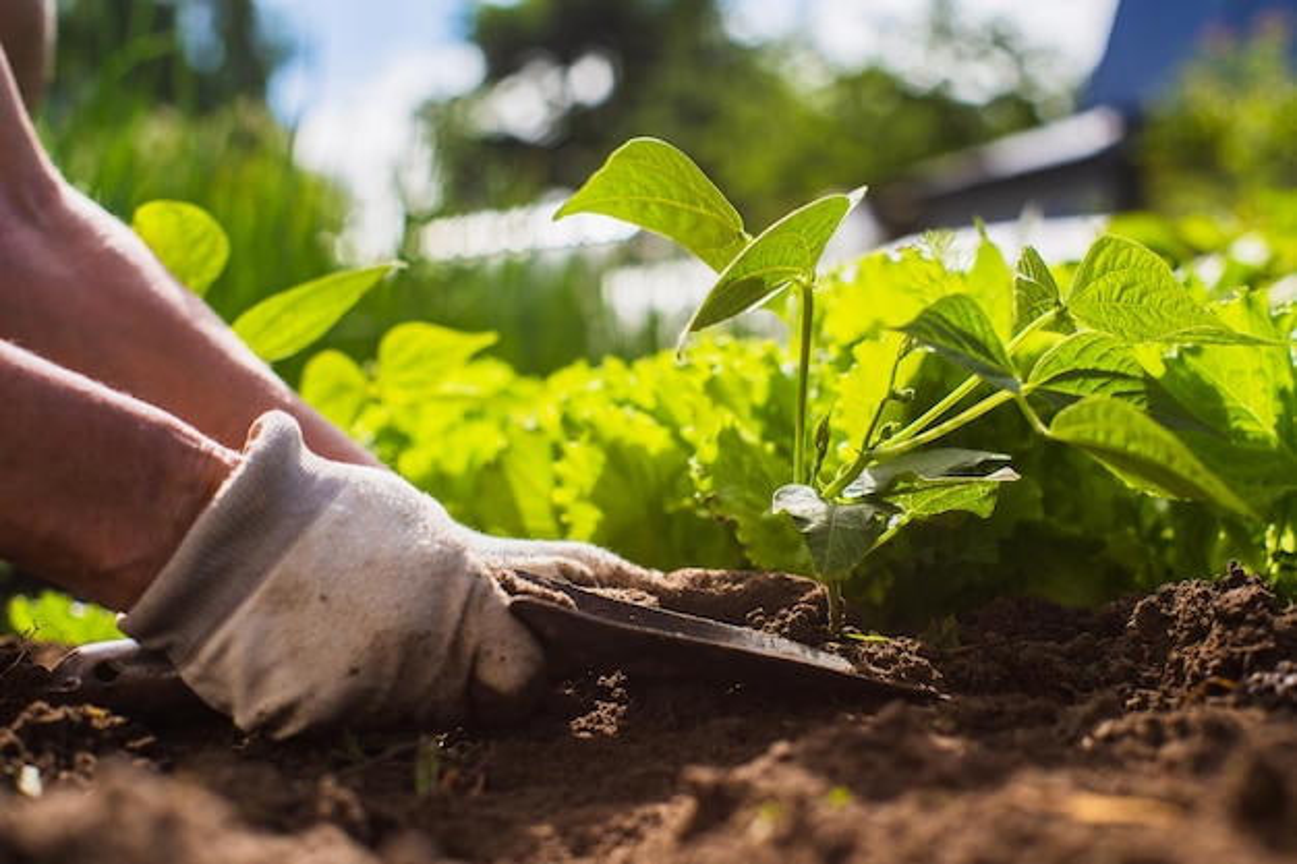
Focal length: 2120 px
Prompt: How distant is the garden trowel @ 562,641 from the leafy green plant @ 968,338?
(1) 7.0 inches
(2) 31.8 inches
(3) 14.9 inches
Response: 1

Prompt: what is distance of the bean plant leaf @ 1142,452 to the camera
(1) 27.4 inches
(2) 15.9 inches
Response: 1

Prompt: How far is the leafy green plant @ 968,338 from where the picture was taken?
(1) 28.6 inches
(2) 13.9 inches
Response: 1

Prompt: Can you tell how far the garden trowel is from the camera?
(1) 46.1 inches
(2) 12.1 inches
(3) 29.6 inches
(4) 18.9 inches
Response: 3

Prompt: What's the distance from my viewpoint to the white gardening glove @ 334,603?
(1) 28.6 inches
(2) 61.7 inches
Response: 1

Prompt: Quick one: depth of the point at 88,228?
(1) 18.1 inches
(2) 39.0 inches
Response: 2

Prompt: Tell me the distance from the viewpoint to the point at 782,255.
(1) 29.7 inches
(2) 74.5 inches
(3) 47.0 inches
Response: 1

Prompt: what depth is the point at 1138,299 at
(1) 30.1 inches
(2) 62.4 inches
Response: 1

